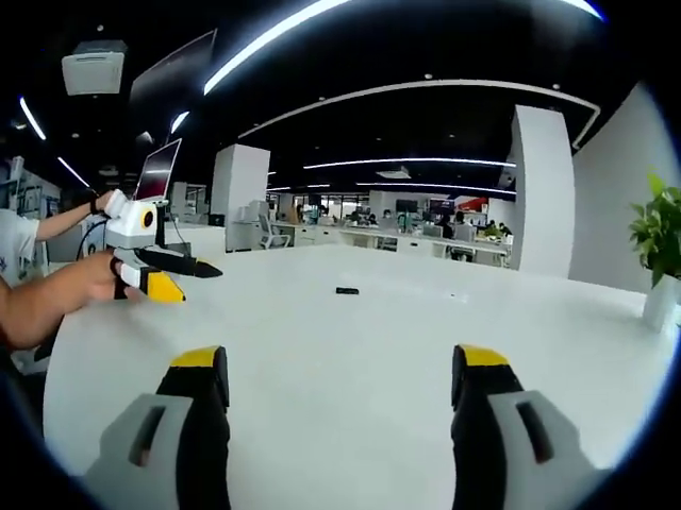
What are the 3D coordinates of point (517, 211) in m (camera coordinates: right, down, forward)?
(2.158, -0.507, 2.057)

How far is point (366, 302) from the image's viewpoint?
37.7 cm

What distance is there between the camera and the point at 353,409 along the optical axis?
13.9 centimetres

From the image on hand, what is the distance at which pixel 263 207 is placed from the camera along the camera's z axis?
13.091 feet

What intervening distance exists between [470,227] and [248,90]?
13.974 ft

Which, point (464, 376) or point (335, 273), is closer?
point (464, 376)

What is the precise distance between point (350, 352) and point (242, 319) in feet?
0.500

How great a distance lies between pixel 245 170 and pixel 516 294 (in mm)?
5235

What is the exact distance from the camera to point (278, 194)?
5554 mm

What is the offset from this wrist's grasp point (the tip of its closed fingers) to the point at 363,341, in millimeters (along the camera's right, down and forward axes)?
(16, 47, 118)

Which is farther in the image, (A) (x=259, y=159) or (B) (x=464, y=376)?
(A) (x=259, y=159)

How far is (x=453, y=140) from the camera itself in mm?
3395

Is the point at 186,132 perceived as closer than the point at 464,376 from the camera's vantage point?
No

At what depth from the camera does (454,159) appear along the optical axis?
3.978 metres

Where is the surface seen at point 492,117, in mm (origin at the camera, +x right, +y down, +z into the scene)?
(2282, -2043, 2309)

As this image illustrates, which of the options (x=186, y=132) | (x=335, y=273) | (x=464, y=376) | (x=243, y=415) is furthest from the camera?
(x=186, y=132)

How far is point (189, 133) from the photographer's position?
3.504 metres

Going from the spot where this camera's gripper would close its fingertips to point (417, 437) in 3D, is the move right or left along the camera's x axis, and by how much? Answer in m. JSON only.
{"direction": "right", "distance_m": 0.042}

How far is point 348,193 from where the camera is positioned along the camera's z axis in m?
5.191

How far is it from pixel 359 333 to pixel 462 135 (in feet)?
13.771

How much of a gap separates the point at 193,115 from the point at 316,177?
10.759 feet

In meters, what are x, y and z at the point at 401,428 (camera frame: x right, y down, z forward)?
(0.044, 0.123, 0.118)

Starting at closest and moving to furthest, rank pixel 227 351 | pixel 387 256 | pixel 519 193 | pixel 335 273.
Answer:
pixel 227 351 → pixel 335 273 → pixel 387 256 → pixel 519 193

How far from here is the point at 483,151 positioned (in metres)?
3.438

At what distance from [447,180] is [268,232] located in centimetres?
424.1

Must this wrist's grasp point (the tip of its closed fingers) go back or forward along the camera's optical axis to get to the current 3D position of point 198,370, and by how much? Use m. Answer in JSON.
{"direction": "back", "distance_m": 0.054}

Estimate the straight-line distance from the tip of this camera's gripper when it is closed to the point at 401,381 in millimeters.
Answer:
88
